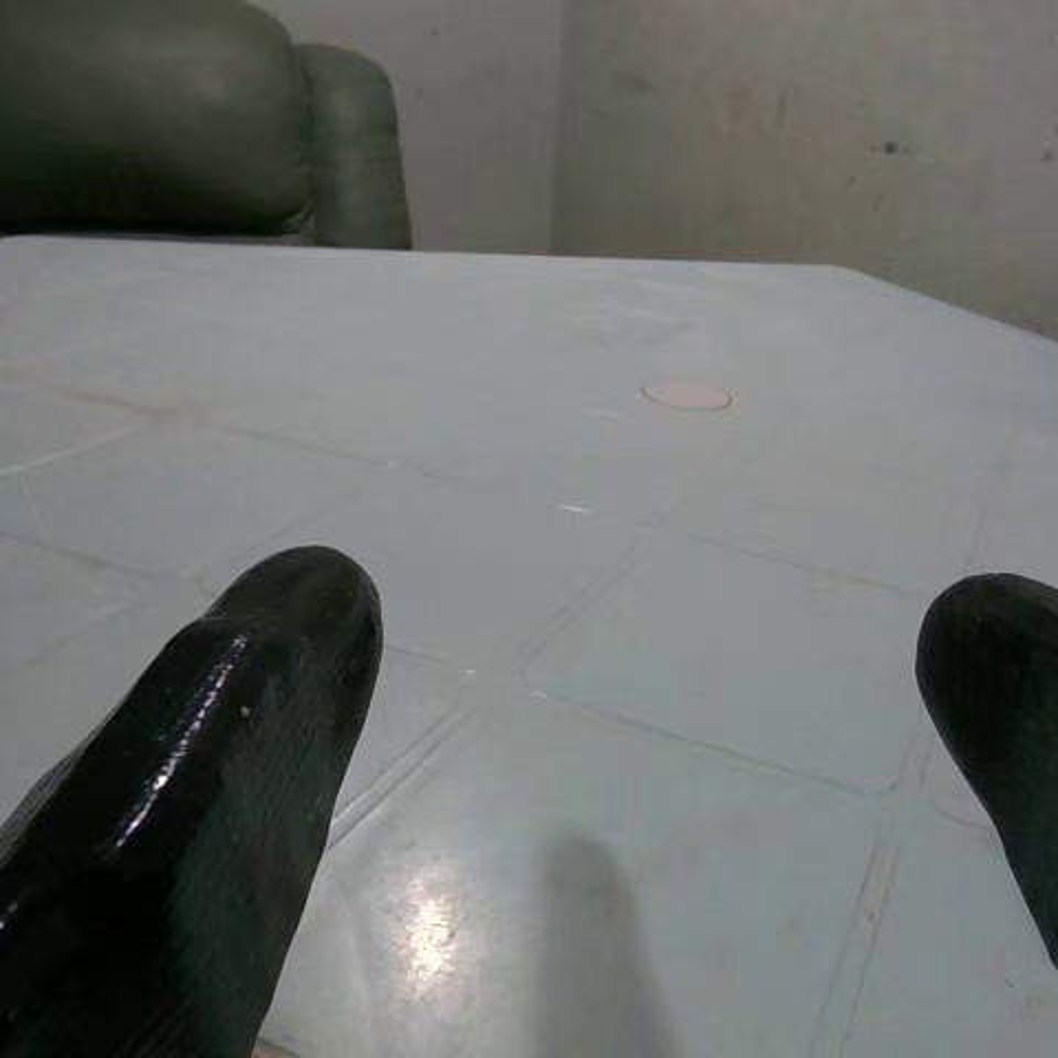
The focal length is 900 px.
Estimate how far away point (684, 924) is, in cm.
18.7
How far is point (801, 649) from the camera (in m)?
0.28
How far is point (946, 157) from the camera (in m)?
0.91
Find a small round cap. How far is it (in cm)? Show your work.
Pixel: (686, 393)
Endpoints: (644, 390), (732, 400)
Apparent size = √((732 − 644)² + (400 − 390)²) = 89 px
Physical size ≈ 4.9 cm
Distance from the camera = focal length × physical size / apparent size = 900 × 4.9 / 89 = 49.6 cm
